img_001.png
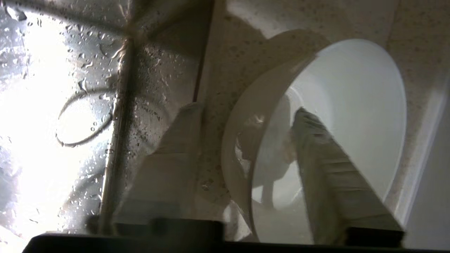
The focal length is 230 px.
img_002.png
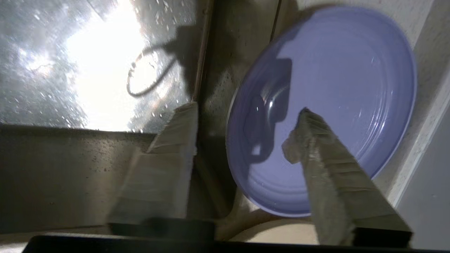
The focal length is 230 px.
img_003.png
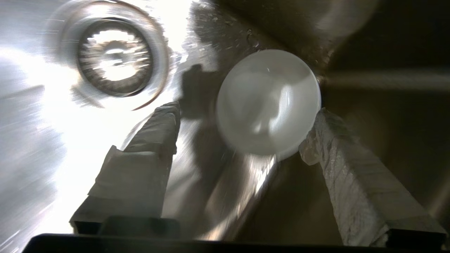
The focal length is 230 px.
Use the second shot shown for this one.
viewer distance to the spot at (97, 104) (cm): 36
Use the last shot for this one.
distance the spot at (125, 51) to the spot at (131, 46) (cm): 1
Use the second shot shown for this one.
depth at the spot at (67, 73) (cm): 34
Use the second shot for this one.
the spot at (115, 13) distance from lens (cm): 33
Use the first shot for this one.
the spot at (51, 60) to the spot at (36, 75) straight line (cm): 2
